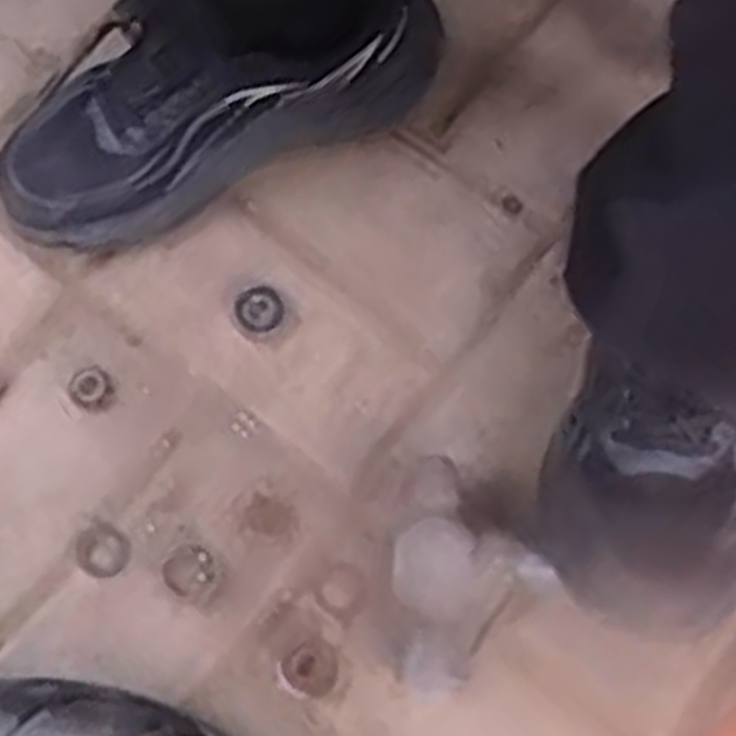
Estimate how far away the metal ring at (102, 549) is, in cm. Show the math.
Edges: (102, 520), (102, 578)
Physical size ≈ 3.1 cm
Size in pixels = 578 − 520 = 58 px
Focal length ≈ 1180 px
Depth = focal length × physical size ÷ size in pixels = 1180 × 3.1 ÷ 58 = 63.1 cm
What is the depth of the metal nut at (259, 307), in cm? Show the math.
Edges: (232, 310), (286, 310)
Physical size ≈ 3.1 cm
Size in pixels = 286 − 232 = 54 px
Depth = focal length × physical size ÷ size in pixels = 1180 × 3.1 ÷ 54 = 67.7 cm
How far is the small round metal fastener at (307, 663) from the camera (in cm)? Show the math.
Edges: (276, 669), (339, 669)
Physical size ≈ 3.2 cm
Size in pixels = 339 − 276 = 63 px
Depth = focal length × physical size ÷ size in pixels = 1180 × 3.2 ÷ 63 = 59.9 cm
